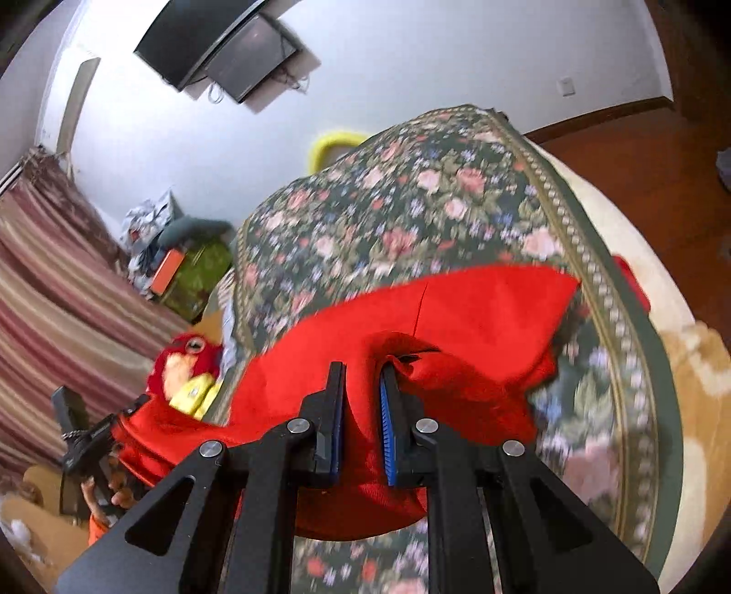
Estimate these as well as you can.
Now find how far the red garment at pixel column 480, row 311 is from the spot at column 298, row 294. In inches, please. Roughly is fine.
About 17 inches

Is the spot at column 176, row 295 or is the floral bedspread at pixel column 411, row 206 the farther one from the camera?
The spot at column 176, row 295

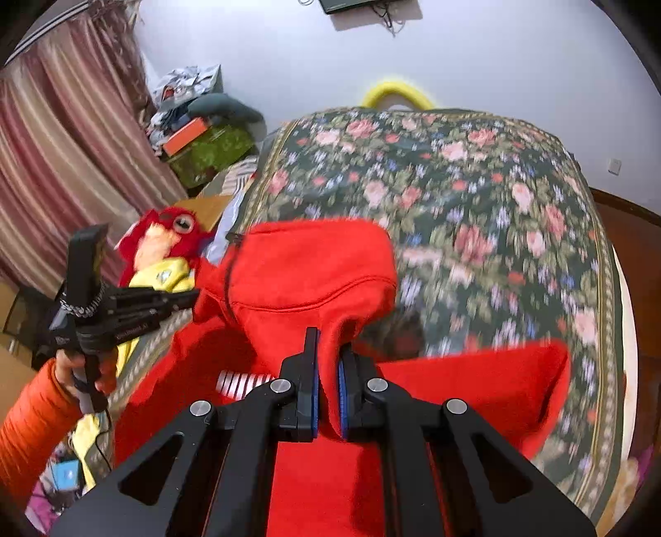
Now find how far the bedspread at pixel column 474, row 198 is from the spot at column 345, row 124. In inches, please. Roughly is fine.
About 13 inches

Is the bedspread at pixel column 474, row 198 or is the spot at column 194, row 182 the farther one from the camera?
The spot at column 194, row 182

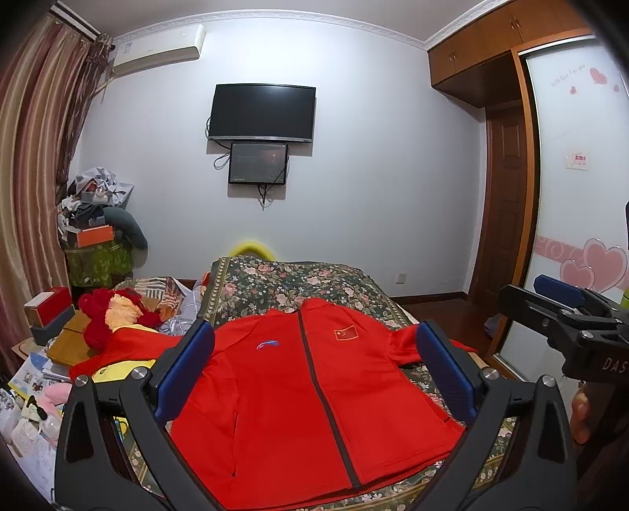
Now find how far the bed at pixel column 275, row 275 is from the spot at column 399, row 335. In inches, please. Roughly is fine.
About 21 inches

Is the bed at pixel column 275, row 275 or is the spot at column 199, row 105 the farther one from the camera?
The spot at column 199, row 105

